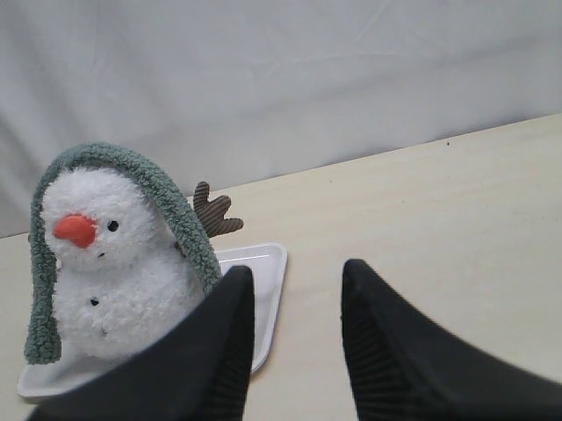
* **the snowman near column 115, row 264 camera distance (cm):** 35.4
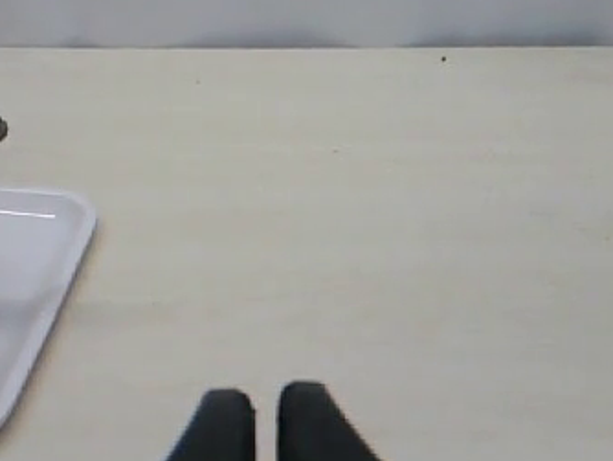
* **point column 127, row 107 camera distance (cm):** 60.3
